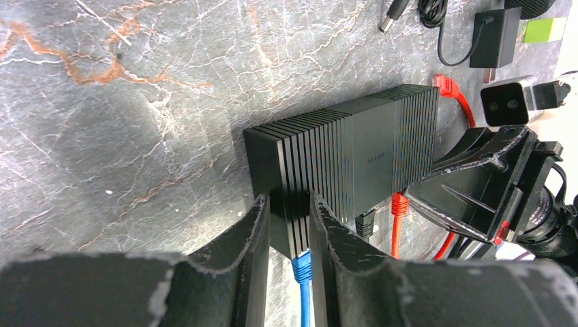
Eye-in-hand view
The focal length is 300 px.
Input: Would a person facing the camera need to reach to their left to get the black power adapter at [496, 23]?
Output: yes
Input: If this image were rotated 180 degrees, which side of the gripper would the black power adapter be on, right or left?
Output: left
